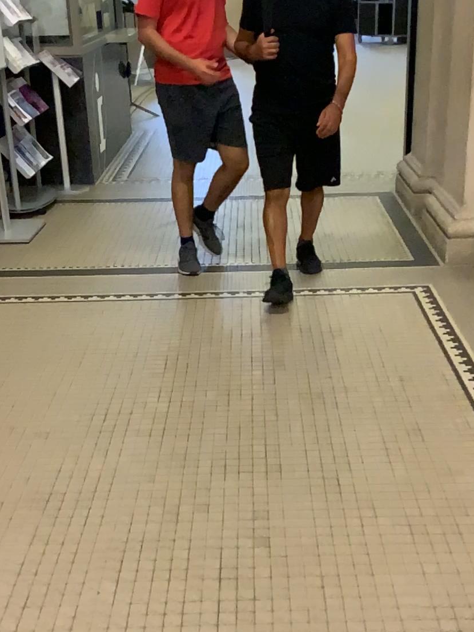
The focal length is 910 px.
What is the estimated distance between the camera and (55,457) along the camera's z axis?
295 centimetres

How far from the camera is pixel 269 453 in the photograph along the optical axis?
2935 mm

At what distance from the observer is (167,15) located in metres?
4.34

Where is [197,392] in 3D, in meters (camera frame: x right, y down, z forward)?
(-0.15, 0.28, 3.36)

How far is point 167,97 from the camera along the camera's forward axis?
457 cm

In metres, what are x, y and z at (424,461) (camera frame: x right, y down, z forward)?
(0.59, 0.46, 2.85)

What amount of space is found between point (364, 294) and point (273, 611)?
2.35 metres

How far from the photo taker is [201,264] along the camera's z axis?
4840 millimetres

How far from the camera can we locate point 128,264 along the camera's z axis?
490 centimetres

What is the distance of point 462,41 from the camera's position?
467 centimetres

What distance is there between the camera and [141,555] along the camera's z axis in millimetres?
2433

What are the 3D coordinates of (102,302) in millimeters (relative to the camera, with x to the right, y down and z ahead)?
(-638, -62, 4347)

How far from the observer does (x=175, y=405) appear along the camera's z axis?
3271mm

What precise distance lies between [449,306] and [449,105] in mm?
1350
